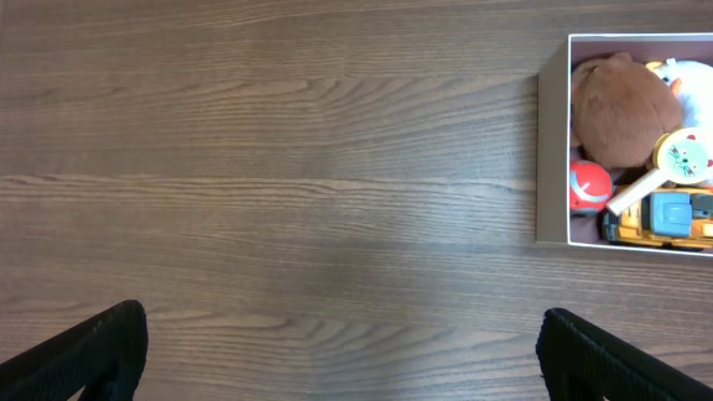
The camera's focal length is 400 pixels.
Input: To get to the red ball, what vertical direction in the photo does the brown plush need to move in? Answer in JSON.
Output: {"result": "down"}
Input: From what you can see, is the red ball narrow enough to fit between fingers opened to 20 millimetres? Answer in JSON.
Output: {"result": false}
